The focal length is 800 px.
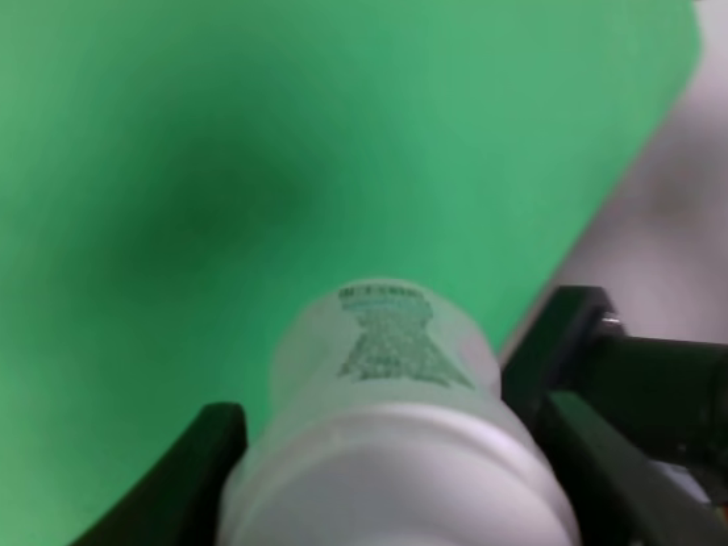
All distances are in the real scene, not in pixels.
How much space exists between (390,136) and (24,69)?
170 millimetres

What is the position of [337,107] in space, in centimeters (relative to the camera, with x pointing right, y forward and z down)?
(-1.2, 36.5, -7.6)

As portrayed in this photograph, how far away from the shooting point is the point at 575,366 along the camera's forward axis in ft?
1.533

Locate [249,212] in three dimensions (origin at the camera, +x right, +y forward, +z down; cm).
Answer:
(-4.9, 34.1, -2.6)

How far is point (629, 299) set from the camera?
0.646m

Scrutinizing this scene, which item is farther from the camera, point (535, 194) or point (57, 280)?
point (535, 194)

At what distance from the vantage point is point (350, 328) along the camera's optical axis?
0.118 metres

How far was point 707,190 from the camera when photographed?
0.673 meters

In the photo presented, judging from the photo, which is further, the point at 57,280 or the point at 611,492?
the point at 57,280

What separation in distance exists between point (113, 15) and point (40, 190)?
0.232 feet

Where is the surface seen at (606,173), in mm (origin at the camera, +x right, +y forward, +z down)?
(159, 528, -66)

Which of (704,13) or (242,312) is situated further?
(704,13)

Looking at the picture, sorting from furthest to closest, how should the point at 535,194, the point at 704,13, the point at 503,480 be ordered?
the point at 704,13 > the point at 535,194 > the point at 503,480

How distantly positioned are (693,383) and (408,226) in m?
0.159

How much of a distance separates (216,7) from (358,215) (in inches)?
4.52

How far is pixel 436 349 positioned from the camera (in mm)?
110

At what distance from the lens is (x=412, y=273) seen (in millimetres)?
413

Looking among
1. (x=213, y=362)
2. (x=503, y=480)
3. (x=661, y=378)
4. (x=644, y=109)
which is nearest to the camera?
(x=503, y=480)

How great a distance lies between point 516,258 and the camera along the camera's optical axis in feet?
1.559

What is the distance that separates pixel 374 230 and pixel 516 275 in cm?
12.5

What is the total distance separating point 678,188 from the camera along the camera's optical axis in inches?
25.85

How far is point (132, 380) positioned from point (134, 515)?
0.775ft

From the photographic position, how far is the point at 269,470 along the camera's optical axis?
8.7 centimetres
